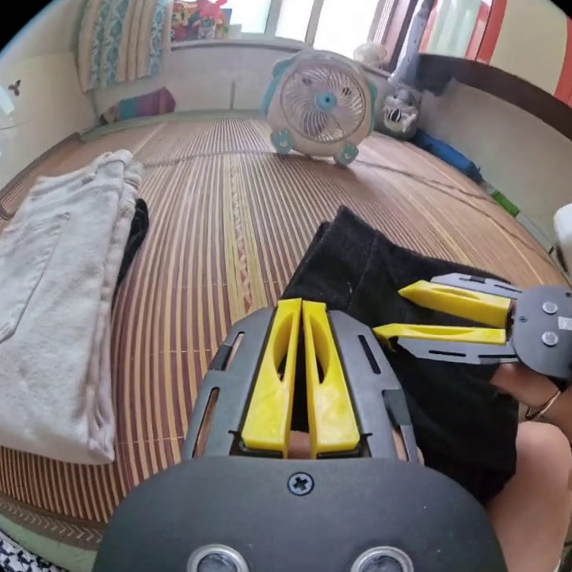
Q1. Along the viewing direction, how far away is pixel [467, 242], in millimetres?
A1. around 447 millimetres

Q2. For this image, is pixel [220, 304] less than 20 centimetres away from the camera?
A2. no

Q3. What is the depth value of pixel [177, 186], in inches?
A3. around 16.2 inches

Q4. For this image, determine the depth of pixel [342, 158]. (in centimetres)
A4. around 59.2 centimetres

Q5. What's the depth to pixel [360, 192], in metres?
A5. around 0.501 metres

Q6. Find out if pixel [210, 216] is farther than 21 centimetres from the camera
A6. yes

